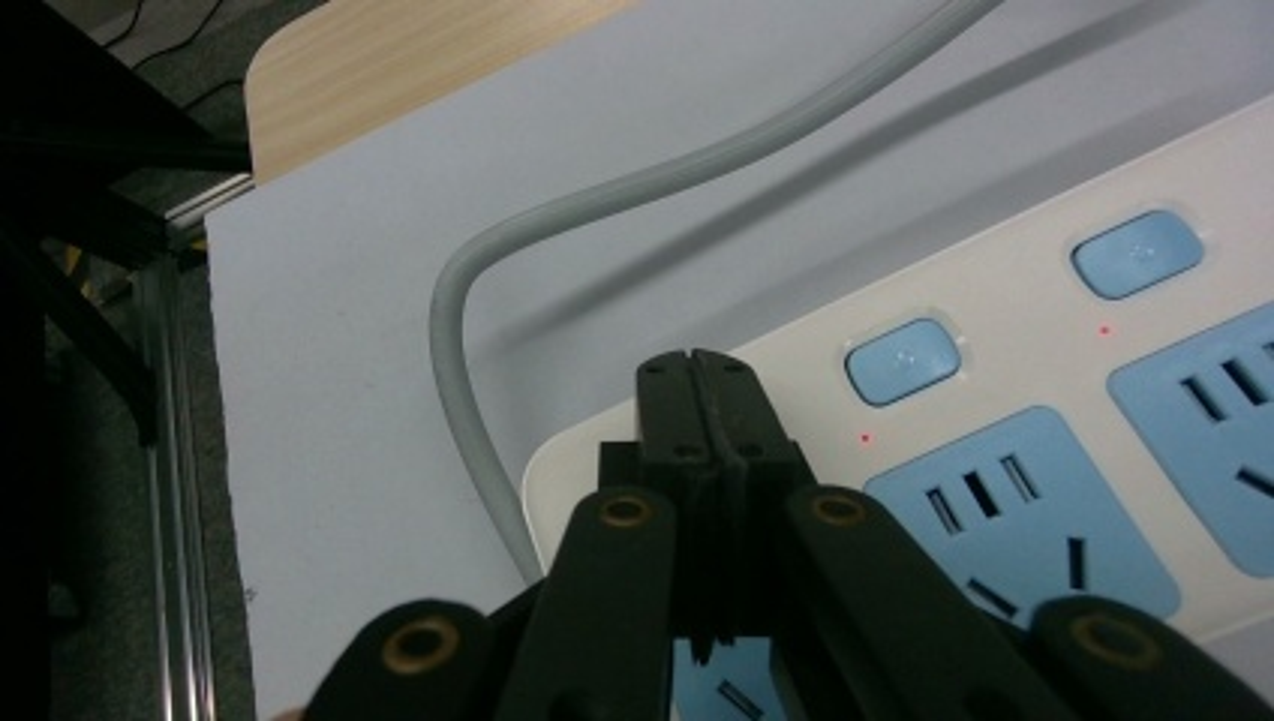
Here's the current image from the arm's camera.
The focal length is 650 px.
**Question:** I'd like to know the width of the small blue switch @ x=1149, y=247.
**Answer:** 1.1 cm

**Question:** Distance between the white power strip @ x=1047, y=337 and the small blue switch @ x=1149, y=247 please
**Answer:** 2.3 cm

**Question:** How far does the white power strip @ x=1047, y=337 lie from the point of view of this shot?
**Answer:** 10.8 cm

